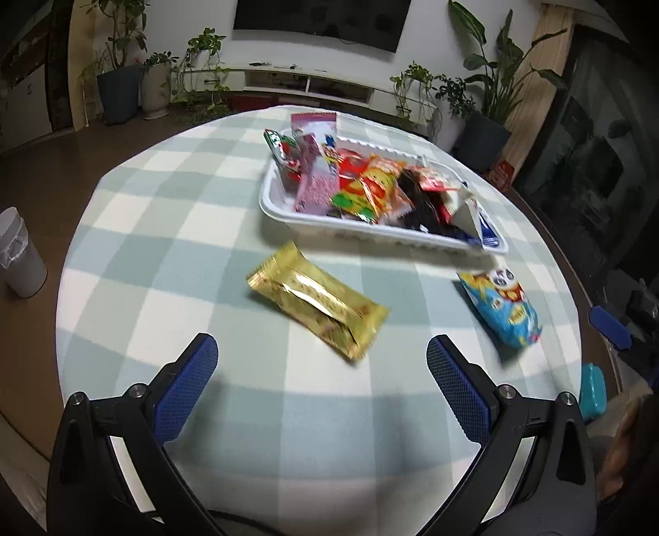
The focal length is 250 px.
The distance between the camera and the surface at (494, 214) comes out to 403 mm.
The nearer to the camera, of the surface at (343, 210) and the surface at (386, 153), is the surface at (343, 210).
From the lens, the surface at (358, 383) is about 166 mm away.
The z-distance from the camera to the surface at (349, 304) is 186 mm.
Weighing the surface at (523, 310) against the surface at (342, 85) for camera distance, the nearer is the surface at (523, 310).
